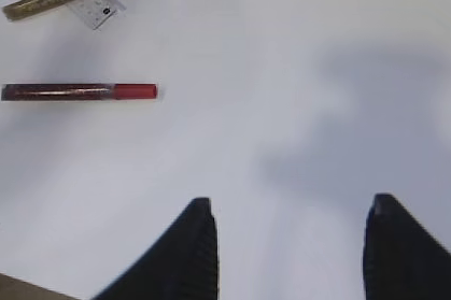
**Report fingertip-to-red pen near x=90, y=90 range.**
14.1 inches

